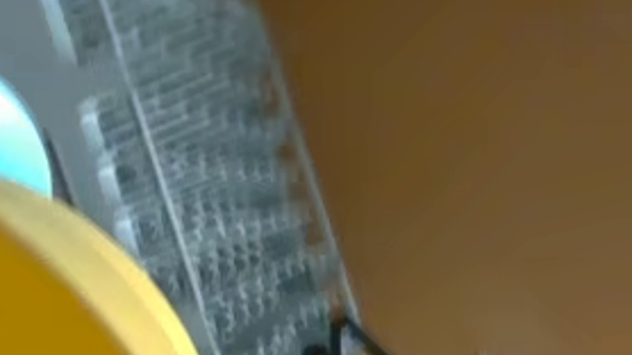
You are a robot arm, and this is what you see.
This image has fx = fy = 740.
**Question:** How much more depth does the spot at (628, 121) have than the spot at (158, 167), in metres? Format: JSON
**Answer:** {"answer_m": 0.477}

**Question:** which of the spot at (171, 78) and the spot at (348, 32) does the camera see from farther away
Format: JSON
**Answer:** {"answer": "spot at (348, 32)"}

**Question:** What is the distance between the camera and the spot at (544, 344), in metres? Format: JSON
**Answer:** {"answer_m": 0.981}

